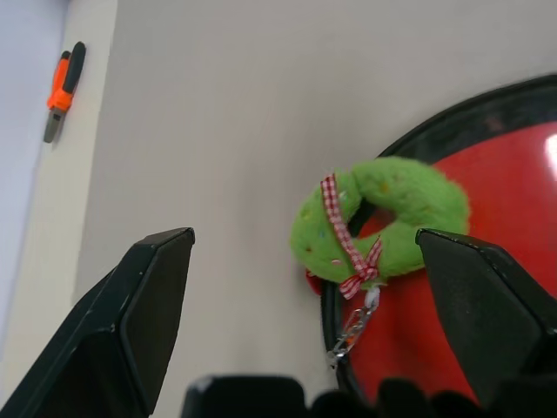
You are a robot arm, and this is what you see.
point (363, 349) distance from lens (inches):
6.2
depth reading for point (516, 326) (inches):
2.5
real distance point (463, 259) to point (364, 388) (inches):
3.8
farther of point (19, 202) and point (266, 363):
point (19, 202)
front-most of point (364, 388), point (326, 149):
point (364, 388)
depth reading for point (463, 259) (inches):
3.2
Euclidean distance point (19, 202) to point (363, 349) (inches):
20.8
